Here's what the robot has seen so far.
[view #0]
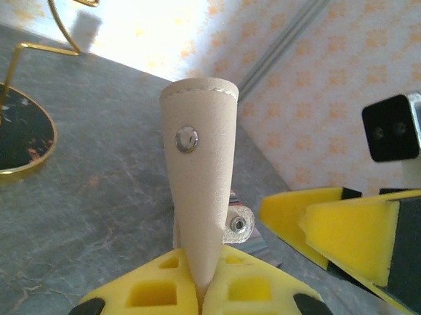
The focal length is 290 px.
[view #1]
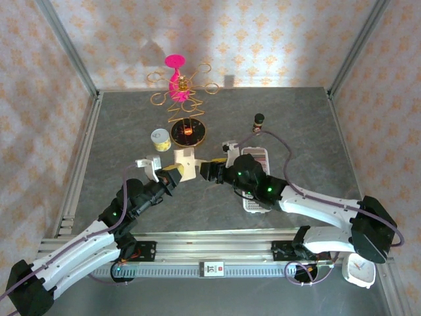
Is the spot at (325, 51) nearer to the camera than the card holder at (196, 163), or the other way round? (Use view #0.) the card holder at (196, 163)
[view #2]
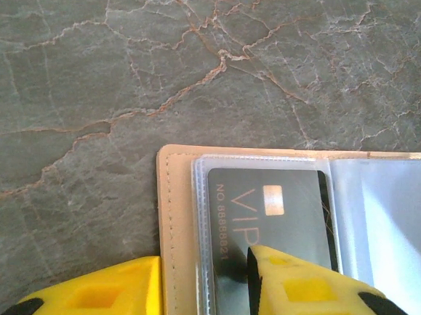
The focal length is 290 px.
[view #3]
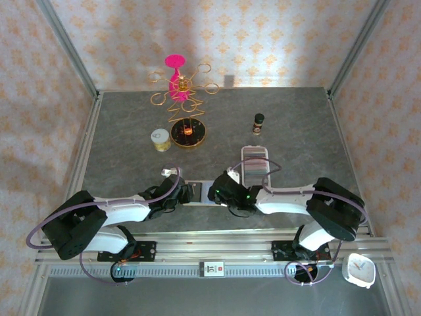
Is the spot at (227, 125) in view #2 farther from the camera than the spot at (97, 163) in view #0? nope
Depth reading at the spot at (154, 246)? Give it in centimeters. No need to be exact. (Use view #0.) roughly 36 cm
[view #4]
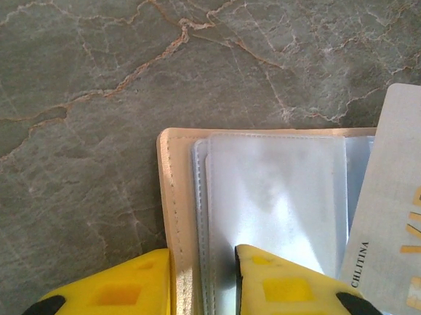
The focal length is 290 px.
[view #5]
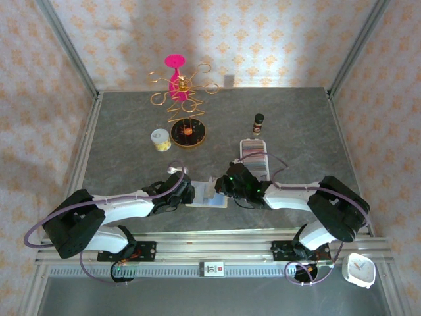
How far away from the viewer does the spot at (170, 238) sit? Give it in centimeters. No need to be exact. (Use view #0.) roughly 38 cm
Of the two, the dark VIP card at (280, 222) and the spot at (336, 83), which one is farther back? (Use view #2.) the spot at (336, 83)
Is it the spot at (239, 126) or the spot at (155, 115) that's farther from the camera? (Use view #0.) the spot at (239, 126)
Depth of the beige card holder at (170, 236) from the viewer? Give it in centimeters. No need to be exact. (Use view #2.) roughly 9 cm
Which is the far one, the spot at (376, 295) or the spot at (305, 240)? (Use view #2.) the spot at (305, 240)
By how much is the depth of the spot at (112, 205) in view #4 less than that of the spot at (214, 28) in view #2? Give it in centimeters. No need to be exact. 2 cm
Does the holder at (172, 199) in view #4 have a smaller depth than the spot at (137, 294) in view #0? nope
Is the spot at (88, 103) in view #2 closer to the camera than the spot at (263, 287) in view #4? nope
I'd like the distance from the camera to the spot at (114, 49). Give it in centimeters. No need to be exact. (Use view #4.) roughly 10 cm
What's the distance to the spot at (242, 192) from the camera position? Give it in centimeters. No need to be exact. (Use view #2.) roughly 10 cm
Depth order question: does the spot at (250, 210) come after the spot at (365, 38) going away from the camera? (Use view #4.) nope
